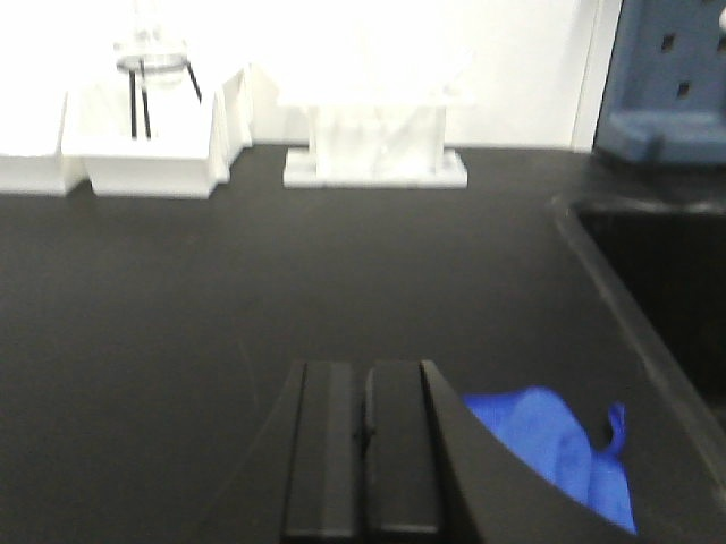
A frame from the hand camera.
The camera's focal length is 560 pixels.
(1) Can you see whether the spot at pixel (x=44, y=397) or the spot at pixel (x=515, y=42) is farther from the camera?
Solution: the spot at pixel (x=515, y=42)
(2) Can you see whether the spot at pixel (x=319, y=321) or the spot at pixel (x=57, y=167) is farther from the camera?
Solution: the spot at pixel (x=57, y=167)
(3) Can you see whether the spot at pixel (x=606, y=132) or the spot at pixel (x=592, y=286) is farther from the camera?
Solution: the spot at pixel (x=606, y=132)
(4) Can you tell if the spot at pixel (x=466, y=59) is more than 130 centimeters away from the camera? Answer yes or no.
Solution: no
